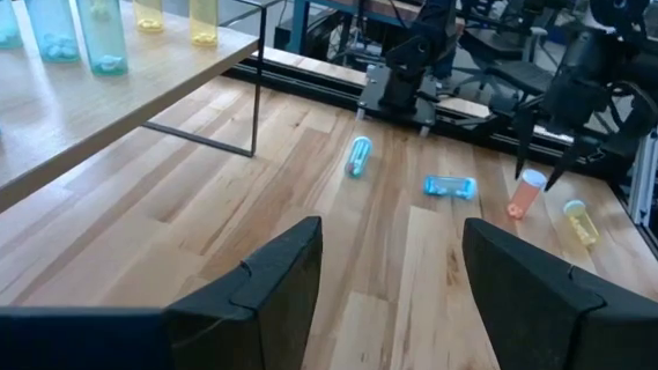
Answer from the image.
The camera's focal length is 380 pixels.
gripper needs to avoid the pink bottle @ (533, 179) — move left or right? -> left
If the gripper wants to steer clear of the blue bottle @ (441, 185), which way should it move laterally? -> left
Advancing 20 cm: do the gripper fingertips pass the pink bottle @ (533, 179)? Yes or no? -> no
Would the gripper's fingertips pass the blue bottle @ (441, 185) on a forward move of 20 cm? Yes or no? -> no
